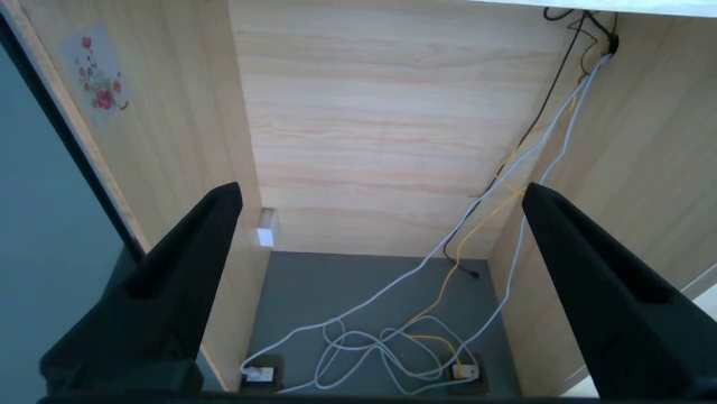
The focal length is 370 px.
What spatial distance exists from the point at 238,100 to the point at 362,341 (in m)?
0.71

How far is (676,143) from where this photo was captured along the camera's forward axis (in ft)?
2.01

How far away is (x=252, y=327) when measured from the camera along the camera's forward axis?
1.08m

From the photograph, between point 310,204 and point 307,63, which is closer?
point 307,63

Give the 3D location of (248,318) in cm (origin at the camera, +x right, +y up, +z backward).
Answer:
(-29.3, -27.7, -101.9)

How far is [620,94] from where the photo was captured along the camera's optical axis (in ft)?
2.39

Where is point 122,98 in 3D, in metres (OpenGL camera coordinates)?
(-0.254, 0.125, -0.411)

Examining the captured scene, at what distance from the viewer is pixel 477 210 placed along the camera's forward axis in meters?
1.12

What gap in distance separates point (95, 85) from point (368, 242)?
0.93 metres

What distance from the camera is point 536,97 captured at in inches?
34.29

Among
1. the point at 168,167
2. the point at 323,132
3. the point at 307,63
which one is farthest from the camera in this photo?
the point at 323,132

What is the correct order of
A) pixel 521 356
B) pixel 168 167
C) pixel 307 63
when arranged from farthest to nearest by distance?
pixel 521 356 > pixel 307 63 > pixel 168 167

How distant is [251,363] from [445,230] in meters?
0.68

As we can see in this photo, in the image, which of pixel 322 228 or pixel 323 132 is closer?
pixel 323 132

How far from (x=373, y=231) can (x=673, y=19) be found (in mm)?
821

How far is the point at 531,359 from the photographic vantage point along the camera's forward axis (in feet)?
3.28

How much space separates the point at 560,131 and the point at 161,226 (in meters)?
0.86

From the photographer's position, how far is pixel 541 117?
0.89 metres

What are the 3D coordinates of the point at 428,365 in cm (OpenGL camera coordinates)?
(19.4, -41.8, -106.1)

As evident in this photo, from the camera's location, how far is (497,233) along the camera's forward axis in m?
1.19

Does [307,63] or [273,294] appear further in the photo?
[273,294]

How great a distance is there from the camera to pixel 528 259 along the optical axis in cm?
102.5

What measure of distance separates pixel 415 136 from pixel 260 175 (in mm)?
420
